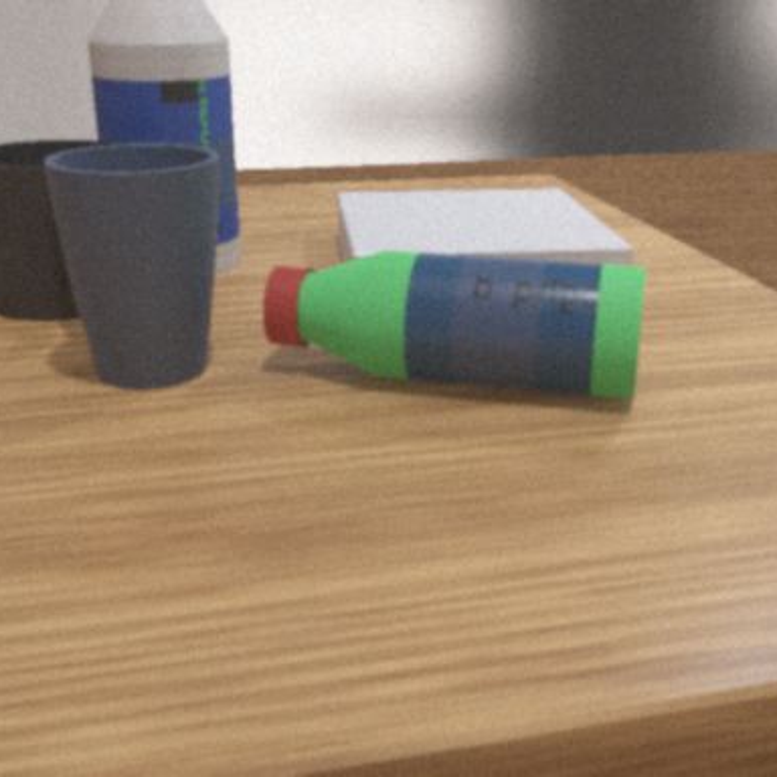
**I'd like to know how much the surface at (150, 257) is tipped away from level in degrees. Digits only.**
84

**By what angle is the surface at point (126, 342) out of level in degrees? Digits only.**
81

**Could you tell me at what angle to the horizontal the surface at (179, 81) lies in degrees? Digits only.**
89

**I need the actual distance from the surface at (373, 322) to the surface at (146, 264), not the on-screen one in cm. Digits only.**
8.1

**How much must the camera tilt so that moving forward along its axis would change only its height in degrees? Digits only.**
68

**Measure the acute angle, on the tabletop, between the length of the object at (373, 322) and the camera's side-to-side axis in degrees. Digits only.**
13

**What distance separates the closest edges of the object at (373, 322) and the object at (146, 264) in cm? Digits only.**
1.9

